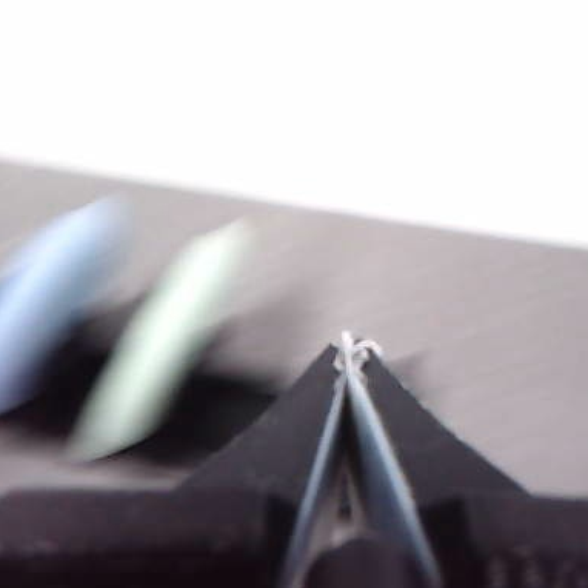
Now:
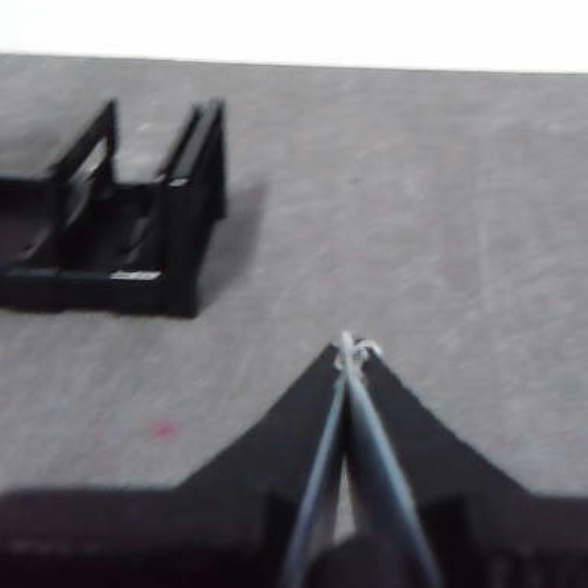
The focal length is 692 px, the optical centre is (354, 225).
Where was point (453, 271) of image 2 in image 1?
hidden
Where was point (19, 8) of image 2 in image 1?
[284, 153]
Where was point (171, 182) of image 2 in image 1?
hidden
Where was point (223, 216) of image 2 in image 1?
hidden
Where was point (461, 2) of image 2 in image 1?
out of view
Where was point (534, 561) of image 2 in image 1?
on the gripper
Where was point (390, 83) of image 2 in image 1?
[568, 257]
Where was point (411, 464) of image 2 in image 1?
on the gripper
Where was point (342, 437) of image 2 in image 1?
on the gripper
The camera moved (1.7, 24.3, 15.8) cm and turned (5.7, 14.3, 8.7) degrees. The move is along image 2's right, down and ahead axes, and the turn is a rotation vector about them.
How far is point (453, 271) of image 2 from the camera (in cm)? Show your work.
Match in image 1: hidden, so can't triangulate
Estimated depth ≈ 40.5 cm
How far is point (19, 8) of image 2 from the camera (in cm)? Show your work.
Match in image 1: (284, 153)
Lens distortion: small
Without the rotation = (284, 153) rotated by (-5.7, -14.3, -8.7) degrees = (97, 246)
Disparity in y = 246 − 8 = 238 px
Pixels from centre = 246 − 225 = 21 px
Depth = (focal length × move down − pixels from centre × move ahead) / disparity = (692 × 24.3 − 21 × 15.8) / 238 = (16815.6 − 331.8) / 238 = 16483.8 / 238 = 69.3 cm
